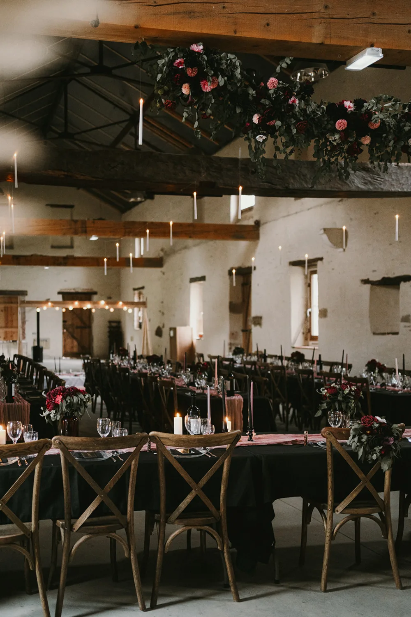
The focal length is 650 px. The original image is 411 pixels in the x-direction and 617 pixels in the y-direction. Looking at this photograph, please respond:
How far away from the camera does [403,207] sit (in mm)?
9219

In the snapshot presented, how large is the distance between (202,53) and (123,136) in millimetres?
13003

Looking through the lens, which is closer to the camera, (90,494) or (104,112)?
(90,494)

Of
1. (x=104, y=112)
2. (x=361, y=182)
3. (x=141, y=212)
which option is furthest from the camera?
(x=141, y=212)

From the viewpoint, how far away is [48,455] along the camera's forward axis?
376 centimetres

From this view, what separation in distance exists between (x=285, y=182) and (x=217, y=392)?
2.61 metres

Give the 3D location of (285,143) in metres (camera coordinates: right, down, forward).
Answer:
(0.50, -1.04, 4.07)

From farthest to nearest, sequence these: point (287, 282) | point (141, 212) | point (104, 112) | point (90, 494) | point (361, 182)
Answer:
point (141, 212), point (104, 112), point (287, 282), point (361, 182), point (90, 494)

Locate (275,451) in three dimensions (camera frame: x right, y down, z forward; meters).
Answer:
(0.42, 0.86, 3.90)

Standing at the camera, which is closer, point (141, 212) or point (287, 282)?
point (287, 282)

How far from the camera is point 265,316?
43.9 feet

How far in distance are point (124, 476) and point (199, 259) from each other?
521 inches

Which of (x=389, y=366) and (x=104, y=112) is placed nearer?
(x=389, y=366)

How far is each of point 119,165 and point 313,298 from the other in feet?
19.2

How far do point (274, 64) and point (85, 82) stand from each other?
17.4 ft

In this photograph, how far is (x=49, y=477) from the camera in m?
3.46

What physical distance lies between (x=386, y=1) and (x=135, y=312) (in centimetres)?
1841

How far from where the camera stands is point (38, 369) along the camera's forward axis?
10.0 meters

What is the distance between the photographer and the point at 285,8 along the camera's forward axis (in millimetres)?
3695

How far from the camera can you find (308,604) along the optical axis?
341 cm

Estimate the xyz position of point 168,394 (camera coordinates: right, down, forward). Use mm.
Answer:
(-445, 1025, 7727)

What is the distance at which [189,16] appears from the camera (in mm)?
3559

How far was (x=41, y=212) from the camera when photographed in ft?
72.6
